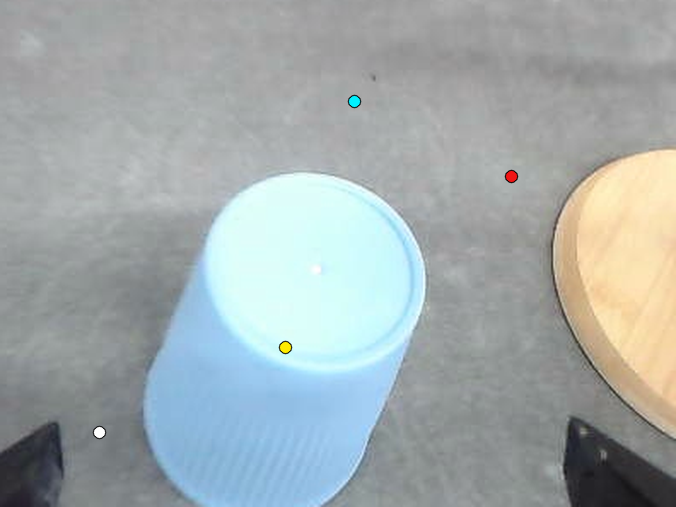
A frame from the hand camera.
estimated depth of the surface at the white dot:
273 mm
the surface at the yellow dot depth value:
184 mm
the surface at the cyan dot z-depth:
376 mm
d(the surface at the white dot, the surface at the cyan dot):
195 mm
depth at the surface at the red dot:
373 mm
